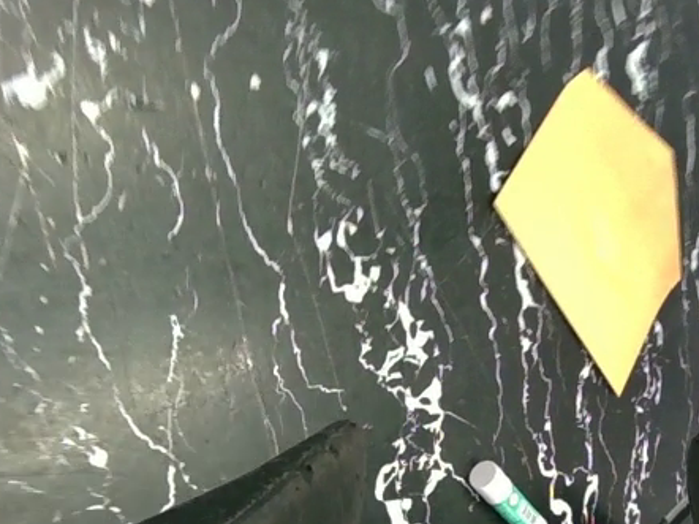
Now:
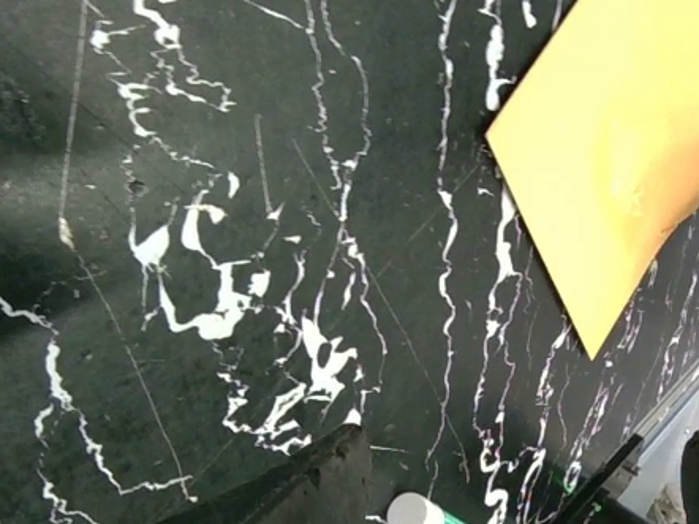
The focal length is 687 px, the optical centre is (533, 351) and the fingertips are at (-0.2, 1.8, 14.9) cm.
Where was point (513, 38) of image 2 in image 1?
[502, 148]
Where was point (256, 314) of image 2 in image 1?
[374, 292]
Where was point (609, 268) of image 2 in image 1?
[614, 317]
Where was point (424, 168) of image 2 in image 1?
[460, 221]
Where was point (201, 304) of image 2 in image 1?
[345, 277]
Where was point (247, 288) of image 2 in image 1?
[368, 275]
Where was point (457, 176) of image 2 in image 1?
[482, 228]
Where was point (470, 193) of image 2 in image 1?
[491, 241]
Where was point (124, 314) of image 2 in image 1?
[311, 273]
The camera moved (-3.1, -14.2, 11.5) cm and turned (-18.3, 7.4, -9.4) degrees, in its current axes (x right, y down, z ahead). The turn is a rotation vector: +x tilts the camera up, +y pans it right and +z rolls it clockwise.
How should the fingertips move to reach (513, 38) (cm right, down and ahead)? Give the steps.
In image 1: (502, 148)
Lens distortion: small
With the camera's turn undone = (502, 148) rotated by (18.3, -7.4, 9.4) degrees = (459, -141)
Disparity in y = -141 - 38 = -179 px
Pixels from centre = -141 - 351 = -492 px
Depth = (focal length * move down - pixels from centre * move ahead) / disparity = (687 * (-14.2) - (-492) * 11.5) / (-179) = (-9755.4 - (-5658)) / (-179) = -4097.4 / (-179) = 22.9 cm
Right of the camera = (x - centre x) * depth / focal length = (513 - 533) * 22.9 / 687 = -0.7 cm
Down from the camera = (y - centre y) * depth / focal length = (38 - 351) * 22.9 / 687 = -10.4 cm
Offset = (right, down, depth) - fingertips = (-0.7, -10.4, 22.9) - (-0.2, 1.8, 14.9) = (-0.5, -12.2, 8.0) cm
Between the fingers? no
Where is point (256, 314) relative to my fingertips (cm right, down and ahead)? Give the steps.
In image 1: (374, 292)
Lens distortion: small
With the camera's turn undone = (374, 292) rotated by (18.3, -7.4, 9.4) degrees = (290, 12)
Disparity in y = 12 - 314 = -302 px
Pixels from centre = 12 - 351 = -339 px
Depth = (focal length * move down - pixels from centre * move ahead) / disparity = (687 * (-14.2) - (-339) * 11.5) / (-302) = (-9755.4 - (-3898.5)) / (-302) = -5856.9 / (-302) = 19.4 cm
Right of the camera = (x - centre x) * depth / focal length = (256 - 533) * 19.4 / 687 = -7.8 cm
Down from the camera = (y - centre y) * depth / focal length = (314 - 351) * 19.4 / 687 = -1.0 cm
Offset = (right, down, depth) - fingertips = (-7.8, -1.0, 19.4) - (-0.2, 1.8, 14.9) = (-7.6, -2.8, 4.5) cm
Between the fingers? no
